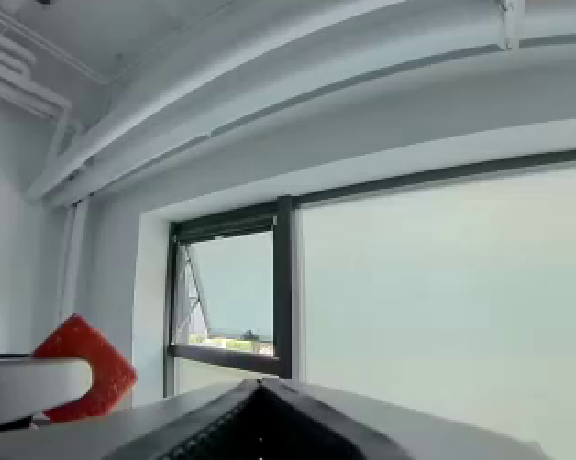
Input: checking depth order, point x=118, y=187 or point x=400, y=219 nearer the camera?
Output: point x=400, y=219
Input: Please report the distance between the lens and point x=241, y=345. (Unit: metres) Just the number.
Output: 1.72
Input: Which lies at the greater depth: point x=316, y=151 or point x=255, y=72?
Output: point x=316, y=151
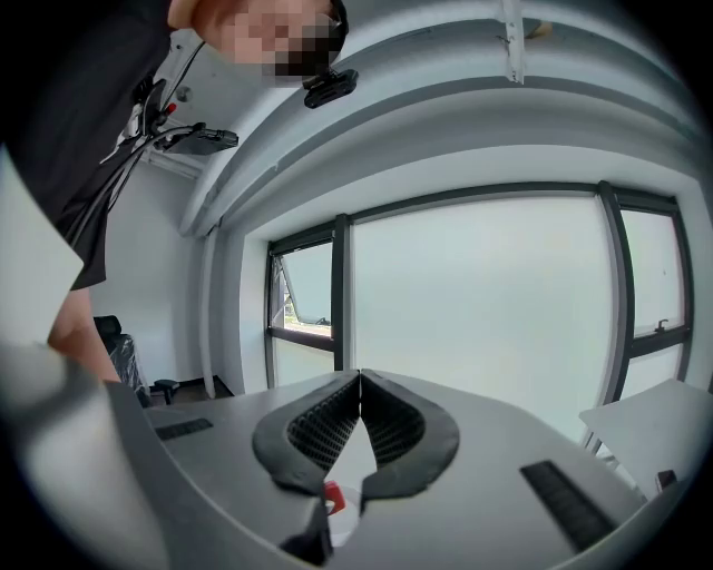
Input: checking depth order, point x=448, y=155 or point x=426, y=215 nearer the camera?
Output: point x=448, y=155
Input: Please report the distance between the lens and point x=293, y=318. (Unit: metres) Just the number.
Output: 1.68
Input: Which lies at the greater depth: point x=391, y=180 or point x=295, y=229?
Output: point x=295, y=229
